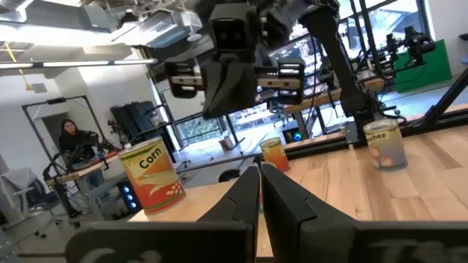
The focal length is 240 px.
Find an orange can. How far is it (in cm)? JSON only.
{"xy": [275, 157], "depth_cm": 69.8}
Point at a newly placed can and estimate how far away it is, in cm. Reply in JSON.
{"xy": [147, 163], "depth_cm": 33.3}
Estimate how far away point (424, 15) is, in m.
3.950
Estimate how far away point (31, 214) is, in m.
3.905
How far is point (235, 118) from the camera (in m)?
4.567
